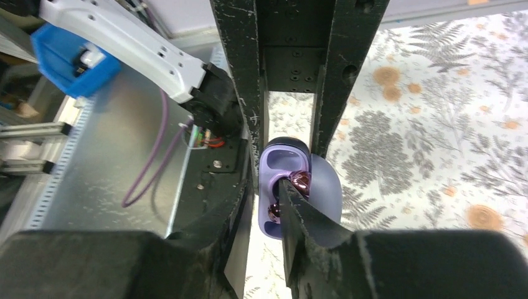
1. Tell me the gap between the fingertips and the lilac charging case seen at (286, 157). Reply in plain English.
The lilac charging case seen at (286, 157) lies roughly 2.0 cm from the fingertips.
